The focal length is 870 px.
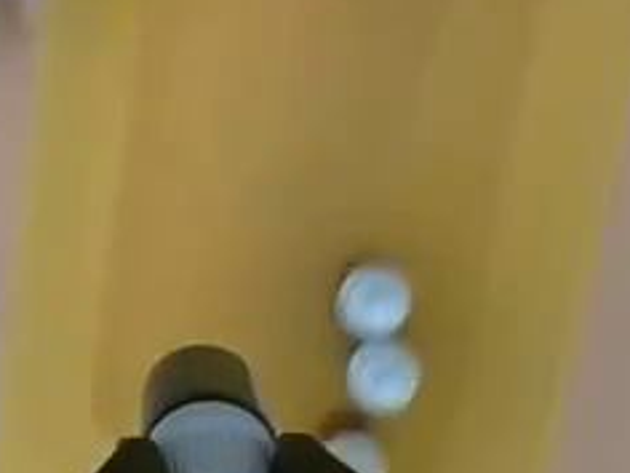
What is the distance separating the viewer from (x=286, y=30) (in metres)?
0.251

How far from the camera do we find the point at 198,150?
252 millimetres

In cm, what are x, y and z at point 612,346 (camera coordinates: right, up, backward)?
(8.0, -3.1, -25.5)

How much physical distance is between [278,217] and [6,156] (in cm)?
8.3

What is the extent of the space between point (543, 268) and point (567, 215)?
16 millimetres

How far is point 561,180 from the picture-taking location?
0.832 feet

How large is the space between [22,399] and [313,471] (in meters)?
0.186

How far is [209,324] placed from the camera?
0.254 metres

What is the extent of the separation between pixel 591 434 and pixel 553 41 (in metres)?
0.108

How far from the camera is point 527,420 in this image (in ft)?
0.839

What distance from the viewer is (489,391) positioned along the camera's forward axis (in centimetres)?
25.6

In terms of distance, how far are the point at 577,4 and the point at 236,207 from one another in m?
0.104

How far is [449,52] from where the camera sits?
25.2cm

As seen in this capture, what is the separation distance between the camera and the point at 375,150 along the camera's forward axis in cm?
25.3

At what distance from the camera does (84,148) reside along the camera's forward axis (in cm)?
25.2

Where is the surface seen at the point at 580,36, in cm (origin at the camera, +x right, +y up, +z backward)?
(6.8, 5.2, -25.2)

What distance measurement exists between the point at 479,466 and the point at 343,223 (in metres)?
0.080

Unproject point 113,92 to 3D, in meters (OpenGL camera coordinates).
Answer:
(-0.059, 0.042, -0.251)
